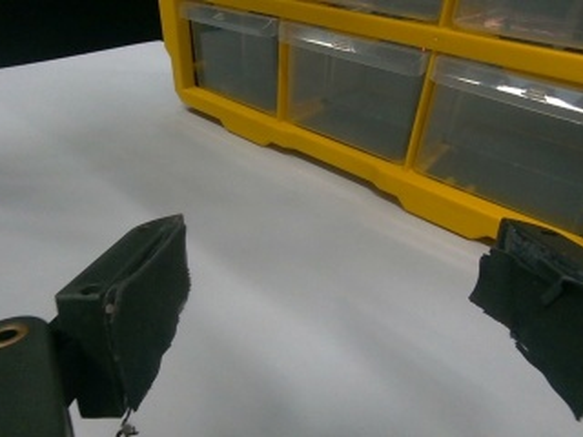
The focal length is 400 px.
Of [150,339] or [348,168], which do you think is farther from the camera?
[348,168]

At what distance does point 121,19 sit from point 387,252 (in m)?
0.57

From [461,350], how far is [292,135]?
8.16 inches

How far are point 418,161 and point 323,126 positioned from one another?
8.3 cm

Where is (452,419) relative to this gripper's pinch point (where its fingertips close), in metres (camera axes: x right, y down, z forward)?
(0.057, 0.078, 0.053)

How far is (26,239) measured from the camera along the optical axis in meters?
0.25

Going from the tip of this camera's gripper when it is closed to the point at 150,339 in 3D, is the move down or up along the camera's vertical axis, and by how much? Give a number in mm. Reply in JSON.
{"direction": "down", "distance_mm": 17}

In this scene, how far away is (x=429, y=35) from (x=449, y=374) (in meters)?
0.18

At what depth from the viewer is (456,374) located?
0.18 metres

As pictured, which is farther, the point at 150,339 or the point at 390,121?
the point at 390,121

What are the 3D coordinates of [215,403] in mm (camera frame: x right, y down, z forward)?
(-32, 79, 168)

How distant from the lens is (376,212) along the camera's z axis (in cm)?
28.2

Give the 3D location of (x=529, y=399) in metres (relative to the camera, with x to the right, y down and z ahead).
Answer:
(0.105, 0.080, 0.172)

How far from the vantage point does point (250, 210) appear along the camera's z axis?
0.28 meters

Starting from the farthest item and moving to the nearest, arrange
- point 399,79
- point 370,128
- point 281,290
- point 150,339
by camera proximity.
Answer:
1. point 370,128
2. point 399,79
3. point 281,290
4. point 150,339

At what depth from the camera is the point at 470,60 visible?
0.22m

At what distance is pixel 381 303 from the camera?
215 mm

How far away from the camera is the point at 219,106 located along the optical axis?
1.208 feet

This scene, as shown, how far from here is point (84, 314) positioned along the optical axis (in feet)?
0.21

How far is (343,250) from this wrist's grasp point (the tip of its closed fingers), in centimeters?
13.8

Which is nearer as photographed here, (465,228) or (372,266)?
(372,266)

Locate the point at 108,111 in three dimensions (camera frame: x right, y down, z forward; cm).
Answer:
(-18.7, -10.9, 40.6)

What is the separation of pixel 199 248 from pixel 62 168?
0.508 feet

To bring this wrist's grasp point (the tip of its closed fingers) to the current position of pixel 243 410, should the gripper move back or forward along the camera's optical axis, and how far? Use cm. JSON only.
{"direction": "forward", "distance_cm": 5.4}

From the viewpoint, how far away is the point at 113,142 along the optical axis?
0.35m

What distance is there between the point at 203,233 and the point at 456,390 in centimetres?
16.8

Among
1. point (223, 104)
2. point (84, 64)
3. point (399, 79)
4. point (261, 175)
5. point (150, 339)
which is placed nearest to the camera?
point (150, 339)
